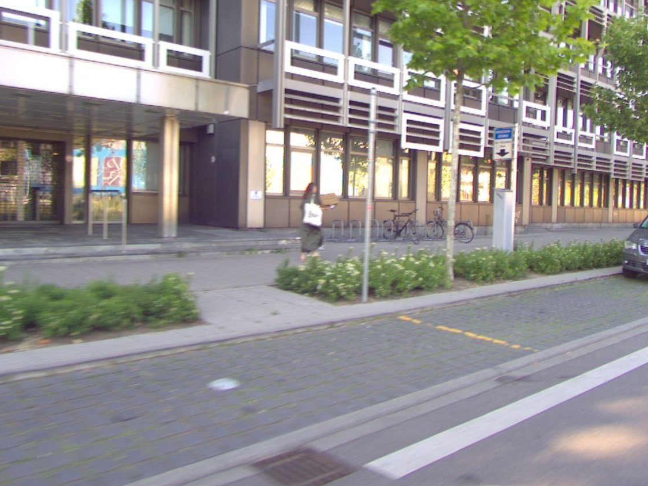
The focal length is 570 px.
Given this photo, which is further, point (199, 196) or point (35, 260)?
point (199, 196)

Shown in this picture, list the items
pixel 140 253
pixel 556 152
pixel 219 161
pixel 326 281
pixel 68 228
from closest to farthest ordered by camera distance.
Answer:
pixel 326 281 → pixel 140 253 → pixel 68 228 → pixel 219 161 → pixel 556 152

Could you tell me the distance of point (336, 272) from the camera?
8.23m

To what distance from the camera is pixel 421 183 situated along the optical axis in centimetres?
2123

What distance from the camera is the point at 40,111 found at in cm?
1211

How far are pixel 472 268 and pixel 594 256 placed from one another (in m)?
4.72

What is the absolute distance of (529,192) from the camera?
86.5 feet

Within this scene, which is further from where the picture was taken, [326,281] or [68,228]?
[68,228]

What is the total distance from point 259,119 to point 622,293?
10.1m

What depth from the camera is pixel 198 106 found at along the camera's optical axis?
1136cm

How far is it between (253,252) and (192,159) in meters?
6.49

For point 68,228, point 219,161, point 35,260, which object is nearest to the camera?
point 35,260

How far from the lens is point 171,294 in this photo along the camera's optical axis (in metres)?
6.36

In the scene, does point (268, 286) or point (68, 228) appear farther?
point (68, 228)

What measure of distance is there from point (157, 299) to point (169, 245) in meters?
5.85

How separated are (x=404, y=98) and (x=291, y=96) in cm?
402

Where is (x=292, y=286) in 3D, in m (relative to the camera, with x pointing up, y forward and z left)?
(-0.65, 8.87, 0.49)

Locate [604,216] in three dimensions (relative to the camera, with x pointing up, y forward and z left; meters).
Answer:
(1.67, 37.30, -17.77)

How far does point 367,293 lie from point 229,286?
81.0 inches

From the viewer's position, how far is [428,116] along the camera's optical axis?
770 inches

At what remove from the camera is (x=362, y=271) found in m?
8.70

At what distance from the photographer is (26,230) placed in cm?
1228

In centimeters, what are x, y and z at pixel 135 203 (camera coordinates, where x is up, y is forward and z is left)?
(116, 1700, 572)
